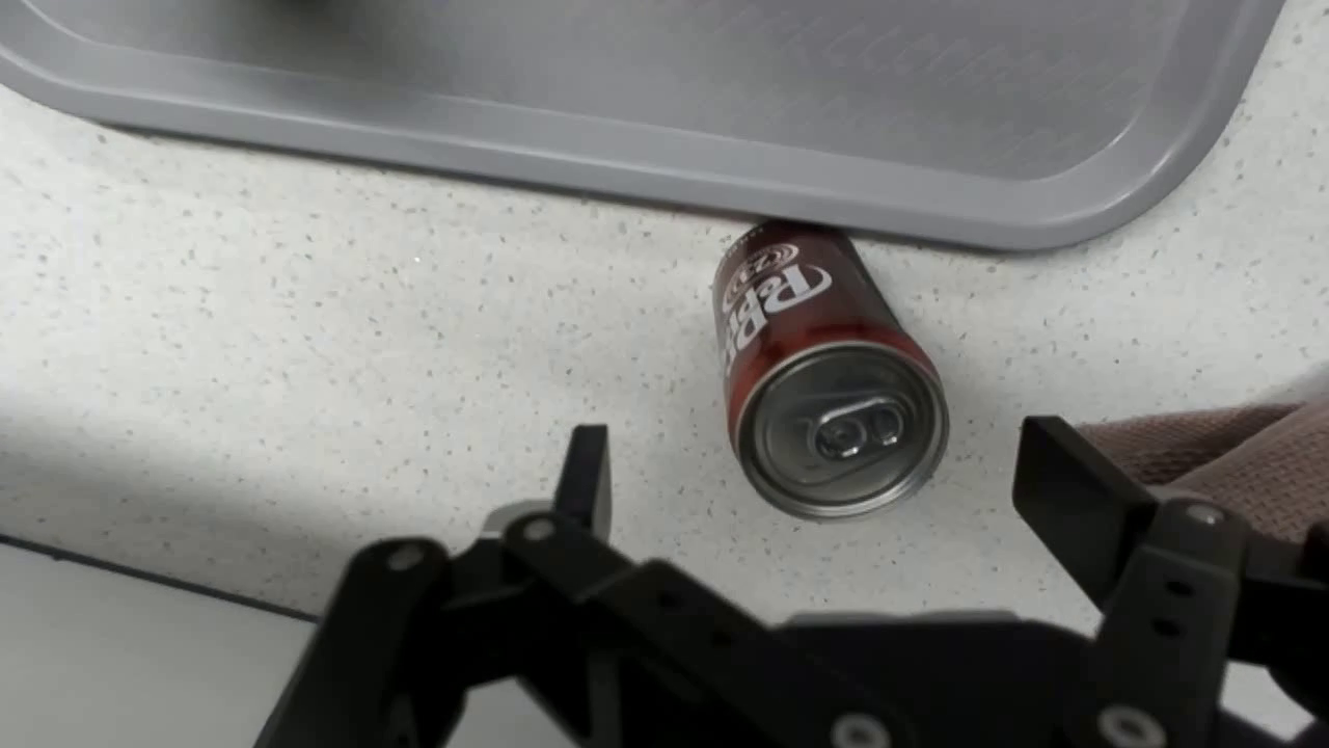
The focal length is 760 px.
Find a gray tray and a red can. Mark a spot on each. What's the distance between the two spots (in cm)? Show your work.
Gray tray: at (622, 156), depth ~ 25.0 cm
Red can: at (832, 363), depth ~ 18.5 cm
Offset across the image ~ 8.8 cm
Depth offset = 25.0 - 18.5 = 6.5 cm
Straight-line distance = sqrt(offset across the image**2 + depth offset**2) = sqrt(8.8**2 + 6.5**2) = 10.9 cm
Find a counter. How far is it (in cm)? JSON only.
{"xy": [415, 312], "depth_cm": 29.1}
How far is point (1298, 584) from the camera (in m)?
0.10
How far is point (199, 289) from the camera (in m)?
0.29
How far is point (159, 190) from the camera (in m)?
0.27
